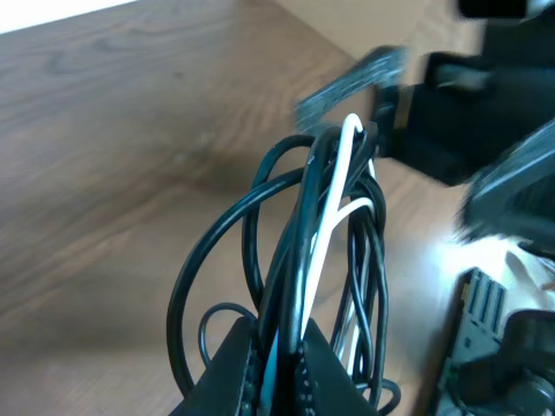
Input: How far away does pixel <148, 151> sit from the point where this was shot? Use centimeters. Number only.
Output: 49.6
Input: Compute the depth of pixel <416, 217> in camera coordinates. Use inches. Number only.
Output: 24.5
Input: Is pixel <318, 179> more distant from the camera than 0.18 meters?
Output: no
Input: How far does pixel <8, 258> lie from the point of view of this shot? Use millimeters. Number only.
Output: 360
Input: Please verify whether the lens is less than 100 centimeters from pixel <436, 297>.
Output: yes
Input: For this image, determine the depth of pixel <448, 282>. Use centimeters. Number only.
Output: 56.2
